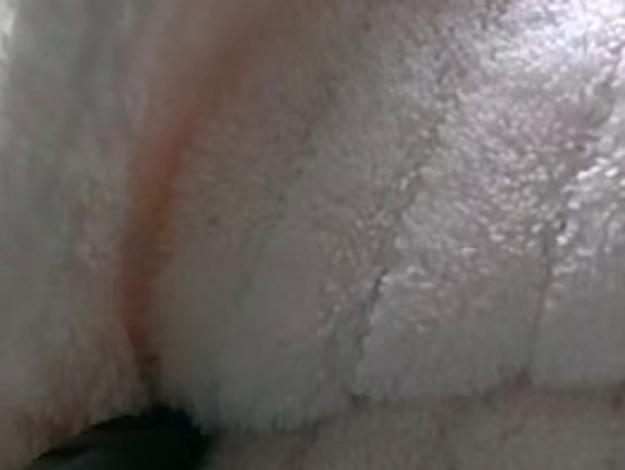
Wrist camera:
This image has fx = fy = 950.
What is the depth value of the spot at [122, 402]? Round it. 8 cm
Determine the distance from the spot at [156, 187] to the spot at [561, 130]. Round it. 3 cm
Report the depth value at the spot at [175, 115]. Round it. 8 cm
